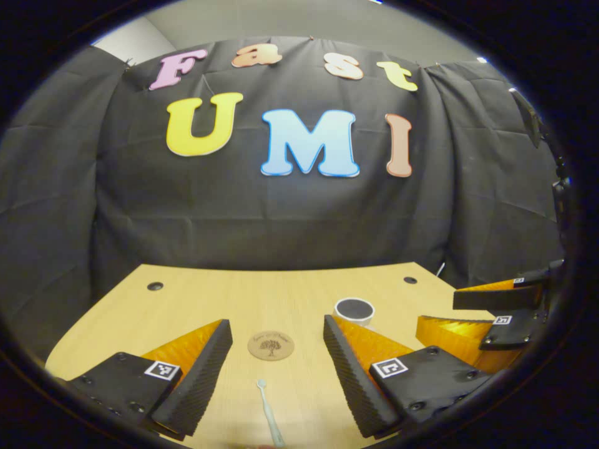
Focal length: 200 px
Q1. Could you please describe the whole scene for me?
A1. A light wooden table stands in front of a black curtain decorated with colourful letters. Black and orange gripper fingers reach in over the table, where there is a round brown disc with a tree design, a white cylindrical object with a dark top, and a slim, pale toothbrush-like item.

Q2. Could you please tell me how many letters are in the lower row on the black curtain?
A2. There are three letters in the lower row.

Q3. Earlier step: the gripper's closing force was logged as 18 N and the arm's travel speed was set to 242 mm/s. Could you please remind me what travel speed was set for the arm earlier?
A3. 242 mm/s.

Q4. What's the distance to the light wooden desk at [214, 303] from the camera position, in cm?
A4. approximately 51.1 centimetres

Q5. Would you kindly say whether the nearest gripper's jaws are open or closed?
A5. The nearest gripper's jaws are open, with a wide gap between them.

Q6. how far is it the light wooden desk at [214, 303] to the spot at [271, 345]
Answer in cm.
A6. approximately 23.9 centimetres

